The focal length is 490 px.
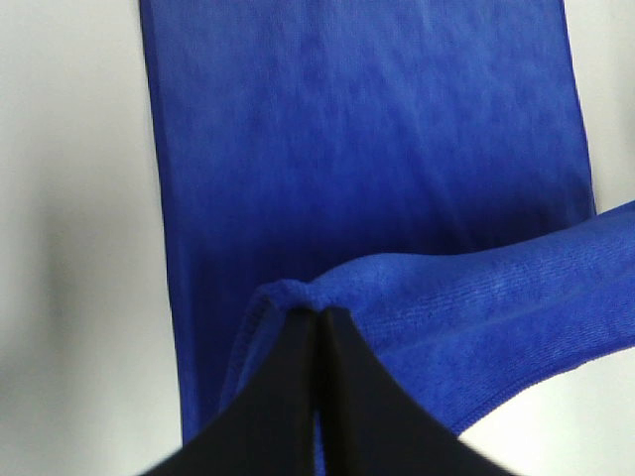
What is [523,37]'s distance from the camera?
1.199 ft

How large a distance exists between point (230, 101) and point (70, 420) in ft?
0.51

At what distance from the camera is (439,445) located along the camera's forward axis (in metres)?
0.07

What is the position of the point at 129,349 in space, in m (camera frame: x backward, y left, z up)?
(-0.212, 0.080, -0.057)

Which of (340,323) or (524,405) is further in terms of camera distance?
(524,405)

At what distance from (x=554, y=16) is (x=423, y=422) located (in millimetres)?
407

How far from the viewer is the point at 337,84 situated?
0.28 meters

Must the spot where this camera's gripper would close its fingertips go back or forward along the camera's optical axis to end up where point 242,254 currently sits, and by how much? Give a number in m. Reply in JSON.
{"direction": "forward", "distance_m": 0.115}

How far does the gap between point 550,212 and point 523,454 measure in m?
0.17

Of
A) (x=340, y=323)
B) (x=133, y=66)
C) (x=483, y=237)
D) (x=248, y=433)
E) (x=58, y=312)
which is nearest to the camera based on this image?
(x=248, y=433)

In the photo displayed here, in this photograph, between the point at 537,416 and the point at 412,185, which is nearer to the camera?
the point at 412,185

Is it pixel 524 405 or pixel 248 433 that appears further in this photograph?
pixel 524 405

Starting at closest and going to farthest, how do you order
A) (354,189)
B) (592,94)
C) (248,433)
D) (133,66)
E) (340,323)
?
(248,433) < (340,323) < (133,66) < (354,189) < (592,94)

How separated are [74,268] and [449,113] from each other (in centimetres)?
23.5

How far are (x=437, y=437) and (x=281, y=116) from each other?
20.7cm

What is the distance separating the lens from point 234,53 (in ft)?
0.81

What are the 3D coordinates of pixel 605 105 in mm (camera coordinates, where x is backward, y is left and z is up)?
(-421, -247, 94)

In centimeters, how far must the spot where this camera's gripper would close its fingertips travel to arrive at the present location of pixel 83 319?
12.8

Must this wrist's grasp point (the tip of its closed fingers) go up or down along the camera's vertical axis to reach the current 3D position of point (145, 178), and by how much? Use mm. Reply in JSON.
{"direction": "up", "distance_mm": 49}

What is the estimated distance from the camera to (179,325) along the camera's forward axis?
220 millimetres

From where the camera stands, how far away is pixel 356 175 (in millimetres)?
275

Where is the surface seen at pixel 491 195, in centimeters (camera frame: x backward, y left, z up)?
(-32.9, -11.8, 1.4)

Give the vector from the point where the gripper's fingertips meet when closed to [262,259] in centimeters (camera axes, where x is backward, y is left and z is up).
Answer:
(-12.0, 2.6, 1.1)

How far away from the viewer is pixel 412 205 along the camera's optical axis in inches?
11.53

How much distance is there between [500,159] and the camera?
33.8 cm

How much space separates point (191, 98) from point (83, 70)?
0.05 metres

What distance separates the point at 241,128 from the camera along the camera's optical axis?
0.799 ft
